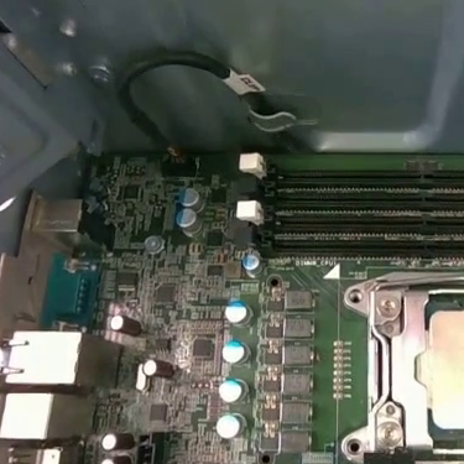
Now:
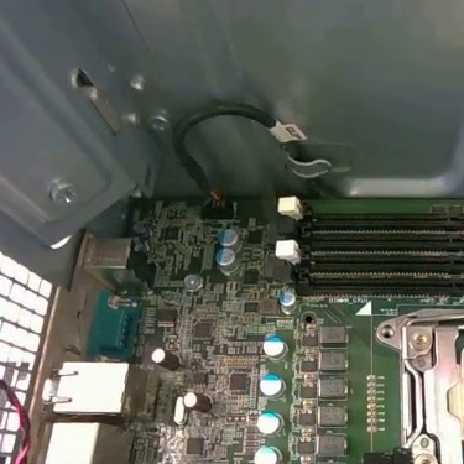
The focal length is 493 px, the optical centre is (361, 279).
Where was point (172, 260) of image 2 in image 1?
[132, 220]
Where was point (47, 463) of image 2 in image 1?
[1, 434]
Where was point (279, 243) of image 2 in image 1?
[240, 203]
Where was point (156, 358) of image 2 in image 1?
[115, 325]
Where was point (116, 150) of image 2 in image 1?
[51, 105]
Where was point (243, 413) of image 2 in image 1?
[206, 380]
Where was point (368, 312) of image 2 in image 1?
[336, 275]
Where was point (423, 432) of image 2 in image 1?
[389, 399]
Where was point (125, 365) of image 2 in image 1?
[77, 335]
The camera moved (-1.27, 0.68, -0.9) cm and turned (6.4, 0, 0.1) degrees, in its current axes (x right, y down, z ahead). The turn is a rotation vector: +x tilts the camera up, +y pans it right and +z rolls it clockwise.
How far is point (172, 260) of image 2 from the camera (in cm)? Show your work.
Match in image 1: (132, 220)
Lens distortion: small
Without the rotation = (132, 220) rotated by (-6.4, 0, -0.1) degrees = (134, 276)
Disparity in x = 134 - 172 = -38 px
Pixels from centre = 134 - 361 = -227 px
Depth = (focal length * move right - pixels from centre * move ahead) / disparity = (493 * (-1.27) - (-227) * (-0.9)) / (-38) = (-626.11 - 204.3) / (-38) = -830.41 / (-38) = 21.9 cm
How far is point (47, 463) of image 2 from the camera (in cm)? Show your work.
Match in image 1: (1, 434)
Lens distortion: too large to triangulate
Depth by eye ≈ 15.4 cm
